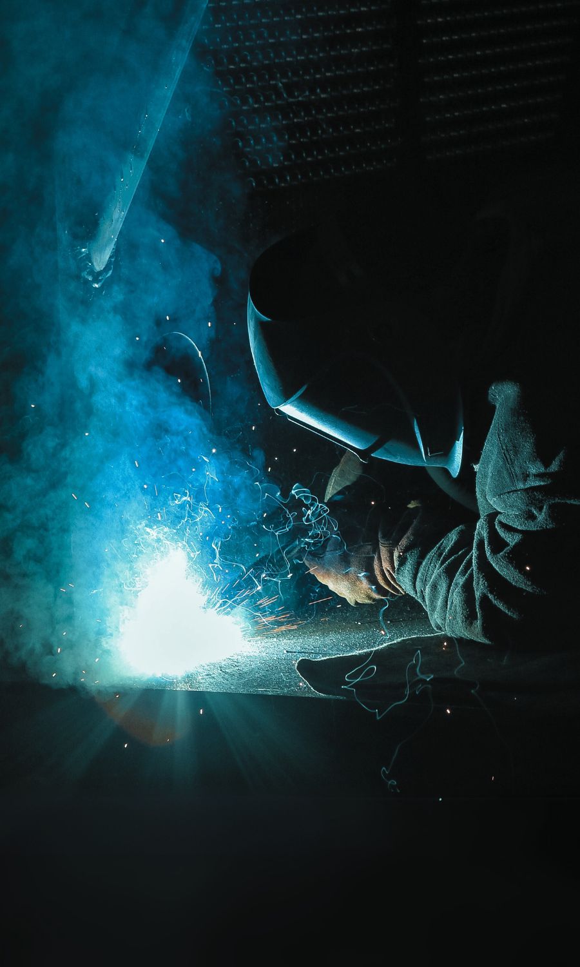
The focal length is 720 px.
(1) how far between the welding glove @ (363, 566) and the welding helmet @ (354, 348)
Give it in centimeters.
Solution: 24.2 cm
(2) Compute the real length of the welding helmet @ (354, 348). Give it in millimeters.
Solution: 311 mm
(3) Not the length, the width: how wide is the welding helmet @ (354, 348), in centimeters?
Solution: 19.4 cm
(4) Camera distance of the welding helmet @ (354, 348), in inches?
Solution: 29.9 in
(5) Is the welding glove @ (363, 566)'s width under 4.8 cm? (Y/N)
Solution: N
